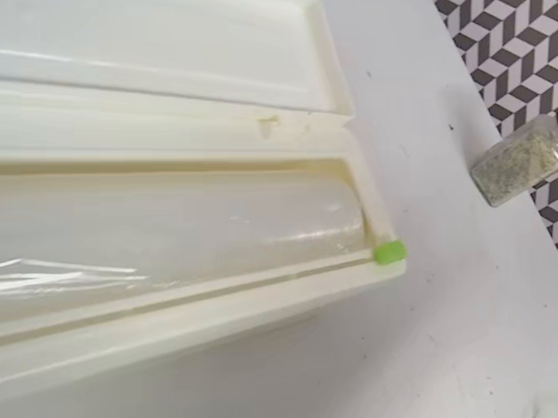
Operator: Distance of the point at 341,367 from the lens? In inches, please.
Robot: 14.6 in.
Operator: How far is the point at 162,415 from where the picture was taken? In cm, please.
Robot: 28.0 cm.
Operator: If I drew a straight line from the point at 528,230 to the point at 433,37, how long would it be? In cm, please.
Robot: 25.5 cm.
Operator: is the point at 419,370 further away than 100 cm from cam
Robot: No.
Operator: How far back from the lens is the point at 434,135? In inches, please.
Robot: 23.3 in.
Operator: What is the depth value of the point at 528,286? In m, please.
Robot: 0.602 m.
